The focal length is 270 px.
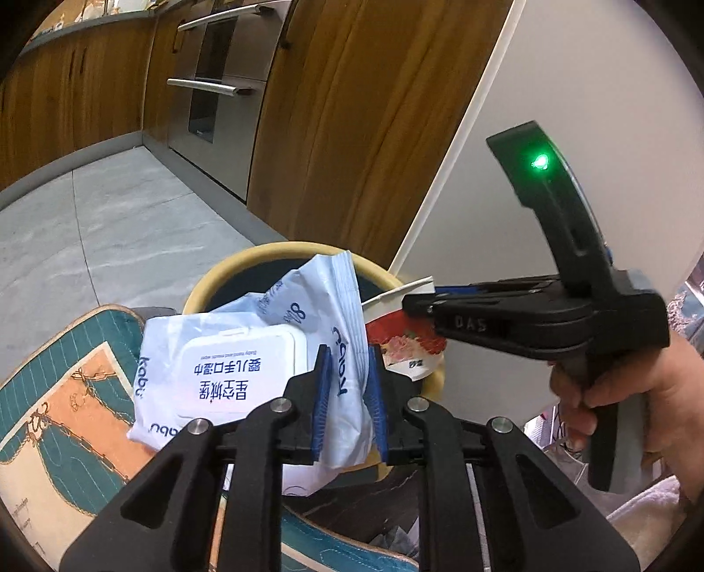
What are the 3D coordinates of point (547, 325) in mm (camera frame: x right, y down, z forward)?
(71, 13, 78)

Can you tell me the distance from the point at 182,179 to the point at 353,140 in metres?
0.775

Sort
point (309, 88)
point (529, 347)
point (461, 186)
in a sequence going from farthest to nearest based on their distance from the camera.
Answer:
1. point (309, 88)
2. point (461, 186)
3. point (529, 347)

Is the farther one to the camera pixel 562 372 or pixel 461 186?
pixel 461 186

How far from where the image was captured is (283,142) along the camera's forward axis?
0.477 metres

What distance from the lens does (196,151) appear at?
0.680m

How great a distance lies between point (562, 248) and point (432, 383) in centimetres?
19.0

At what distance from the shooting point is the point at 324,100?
38.6 centimetres

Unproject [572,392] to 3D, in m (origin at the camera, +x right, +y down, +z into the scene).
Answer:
(0.115, 0.054, 0.097)

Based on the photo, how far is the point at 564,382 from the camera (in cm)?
10.2

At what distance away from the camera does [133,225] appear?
0.607m

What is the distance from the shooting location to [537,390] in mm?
277

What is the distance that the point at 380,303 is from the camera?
0.225 m

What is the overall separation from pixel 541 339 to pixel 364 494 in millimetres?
423

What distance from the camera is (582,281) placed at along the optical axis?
76 mm

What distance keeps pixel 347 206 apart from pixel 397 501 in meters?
0.528

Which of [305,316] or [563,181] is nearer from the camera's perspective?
[563,181]

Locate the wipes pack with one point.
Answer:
(229, 374)
